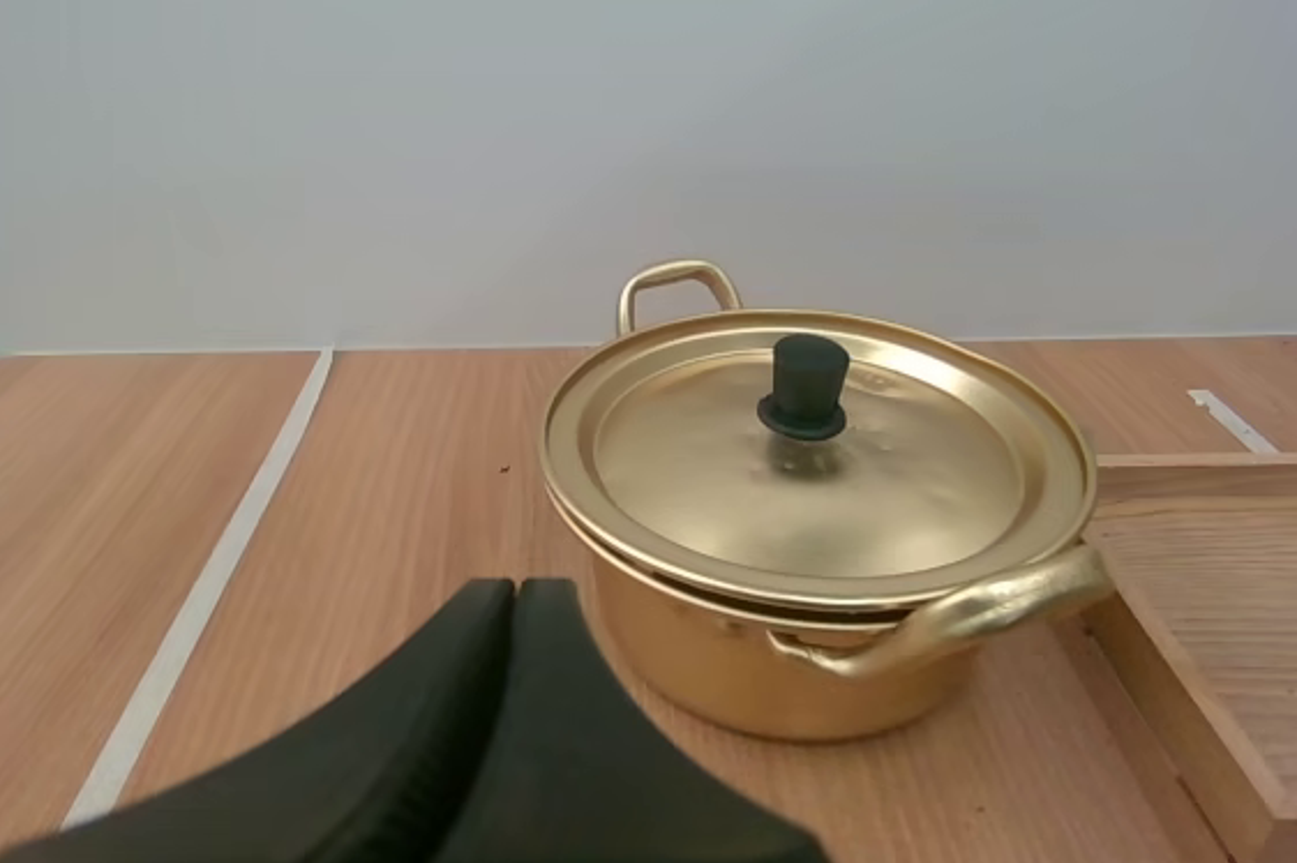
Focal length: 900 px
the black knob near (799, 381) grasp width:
2.1 cm
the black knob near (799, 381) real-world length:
3.3 cm
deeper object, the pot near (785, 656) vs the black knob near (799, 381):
The black knob
